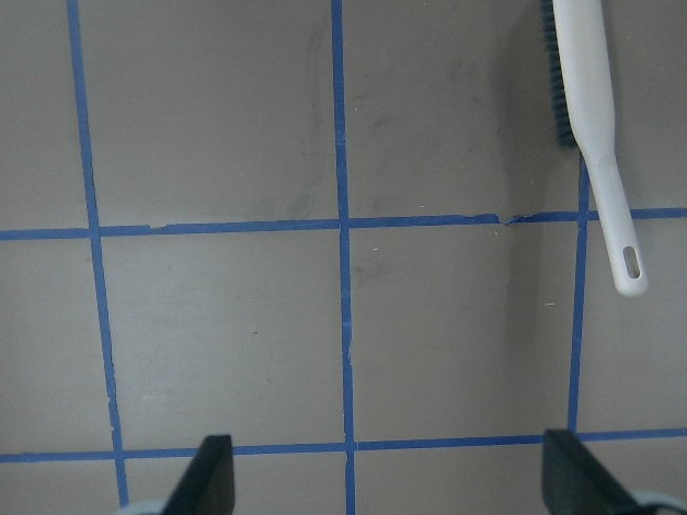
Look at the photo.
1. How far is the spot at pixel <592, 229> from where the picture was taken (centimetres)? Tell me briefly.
50.4 centimetres, roughly.
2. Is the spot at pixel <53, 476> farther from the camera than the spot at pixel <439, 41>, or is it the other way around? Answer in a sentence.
The more distant is the spot at pixel <53, 476>.
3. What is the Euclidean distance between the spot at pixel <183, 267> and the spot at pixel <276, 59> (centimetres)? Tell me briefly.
Somewhere around 22.2 centimetres.
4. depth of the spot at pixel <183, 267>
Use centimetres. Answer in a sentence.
I'd estimate 51.0 centimetres.
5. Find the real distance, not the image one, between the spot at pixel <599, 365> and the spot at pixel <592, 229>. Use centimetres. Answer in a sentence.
The distance is about 14.5 centimetres.
